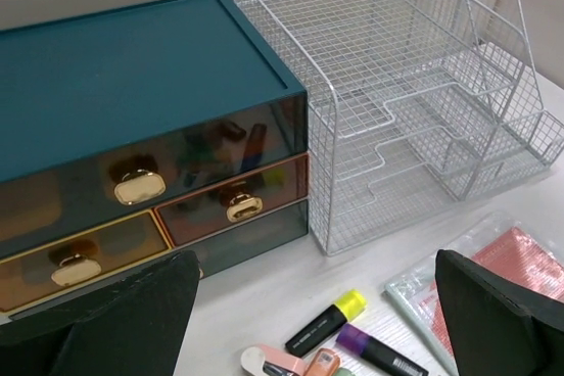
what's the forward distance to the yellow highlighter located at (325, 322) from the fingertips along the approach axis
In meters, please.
0.110

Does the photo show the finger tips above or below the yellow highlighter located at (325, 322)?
above

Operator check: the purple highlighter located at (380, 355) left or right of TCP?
right

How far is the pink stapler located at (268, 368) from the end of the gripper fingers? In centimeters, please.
30.6

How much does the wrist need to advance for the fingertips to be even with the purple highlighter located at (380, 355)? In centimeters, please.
7.3

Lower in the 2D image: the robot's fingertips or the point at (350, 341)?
the point at (350, 341)

